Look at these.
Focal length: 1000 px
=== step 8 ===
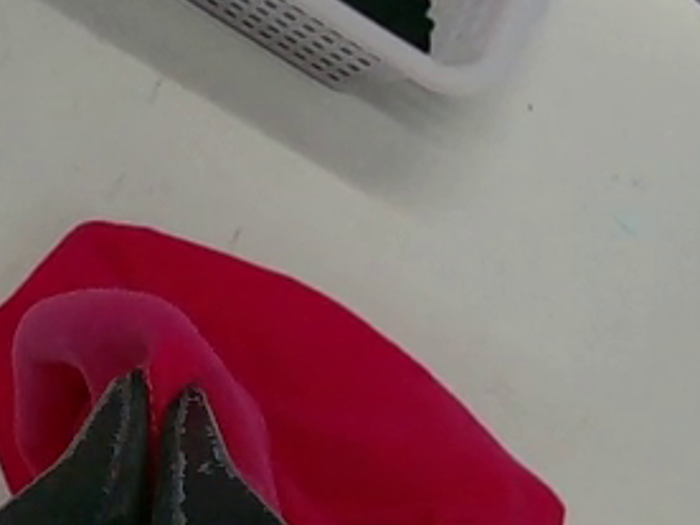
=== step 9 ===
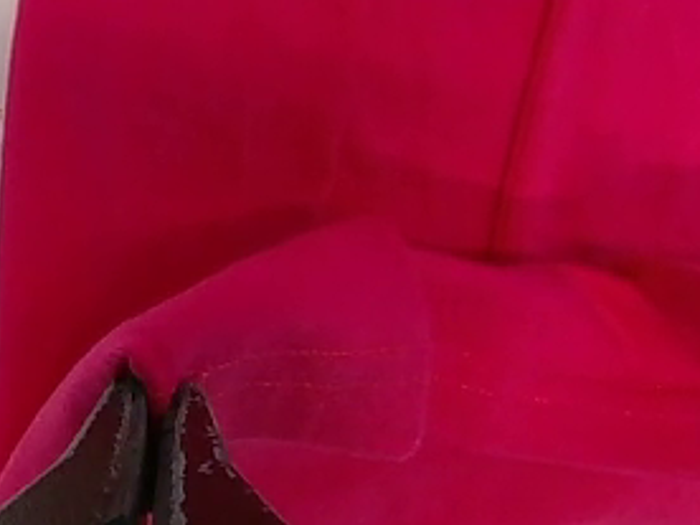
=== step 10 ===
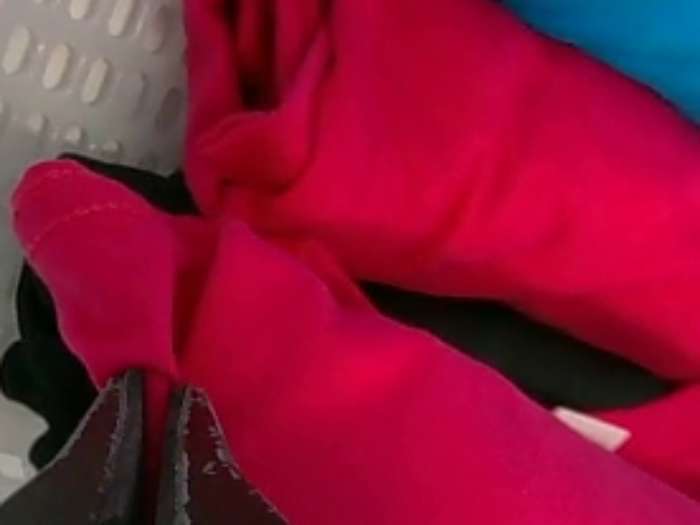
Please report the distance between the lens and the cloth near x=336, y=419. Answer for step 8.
478 millimeters.

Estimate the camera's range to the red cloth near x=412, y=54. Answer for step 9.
253 millimeters.

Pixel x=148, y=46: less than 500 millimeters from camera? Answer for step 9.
Yes.

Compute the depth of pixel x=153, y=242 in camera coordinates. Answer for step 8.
469 millimeters.

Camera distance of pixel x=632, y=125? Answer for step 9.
294 millimeters.

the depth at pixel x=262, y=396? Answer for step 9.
168 millimeters.

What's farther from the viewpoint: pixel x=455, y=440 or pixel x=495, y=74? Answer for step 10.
Pixel x=495, y=74.

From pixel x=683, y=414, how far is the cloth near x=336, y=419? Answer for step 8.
236 millimeters.

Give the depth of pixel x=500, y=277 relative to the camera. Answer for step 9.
270 millimeters.

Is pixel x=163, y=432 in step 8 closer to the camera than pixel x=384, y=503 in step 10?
Yes.

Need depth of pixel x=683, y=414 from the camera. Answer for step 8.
605 millimeters.

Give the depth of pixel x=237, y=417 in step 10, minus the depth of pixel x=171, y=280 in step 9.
-77 millimeters.

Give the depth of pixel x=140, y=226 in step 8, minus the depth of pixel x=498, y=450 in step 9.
228 millimeters.

